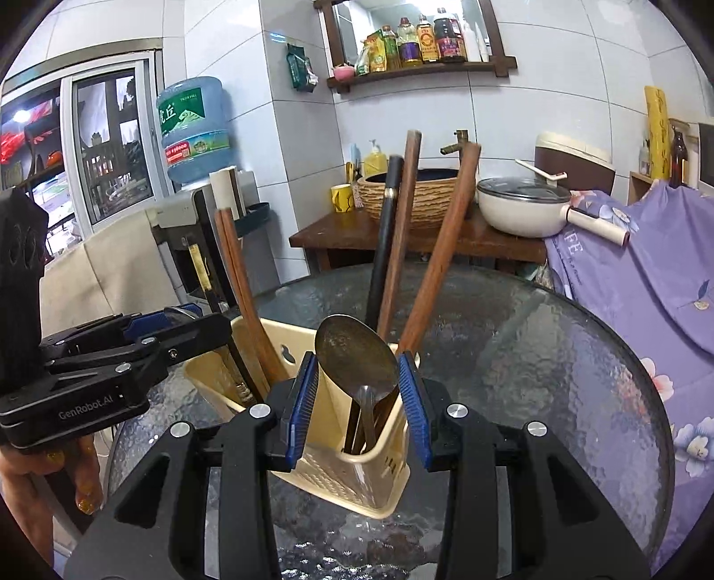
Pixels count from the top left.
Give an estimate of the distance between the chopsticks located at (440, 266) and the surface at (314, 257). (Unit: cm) 95.1
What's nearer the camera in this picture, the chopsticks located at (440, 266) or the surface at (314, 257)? chopsticks located at (440, 266)
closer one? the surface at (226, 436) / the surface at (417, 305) surface at (226, 436)
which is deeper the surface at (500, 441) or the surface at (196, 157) surface at (196, 157)
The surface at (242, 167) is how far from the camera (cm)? 92.4
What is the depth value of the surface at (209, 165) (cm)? 79.3
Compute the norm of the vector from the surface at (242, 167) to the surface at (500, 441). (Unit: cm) 111.1
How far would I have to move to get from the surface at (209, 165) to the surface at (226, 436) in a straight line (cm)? 98.8
